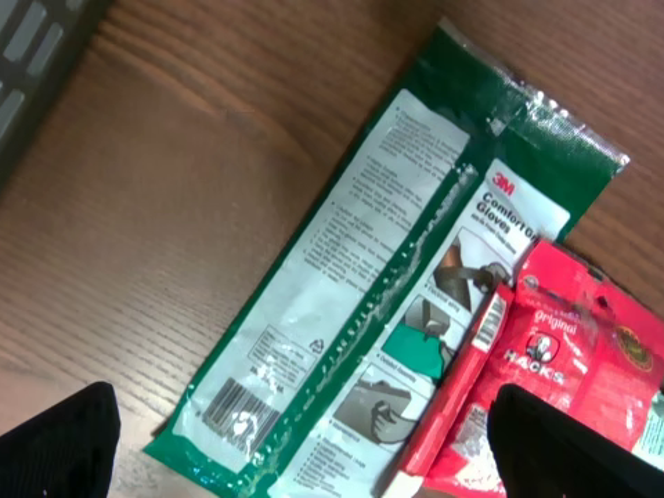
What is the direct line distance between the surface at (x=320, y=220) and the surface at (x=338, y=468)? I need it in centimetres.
14.5 cm
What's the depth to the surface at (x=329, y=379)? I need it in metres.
0.259 m
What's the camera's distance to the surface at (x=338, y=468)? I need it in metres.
0.262 m
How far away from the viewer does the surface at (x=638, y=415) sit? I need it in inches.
10.3 in
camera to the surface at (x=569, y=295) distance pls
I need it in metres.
0.271 m
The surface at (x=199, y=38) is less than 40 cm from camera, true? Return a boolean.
true
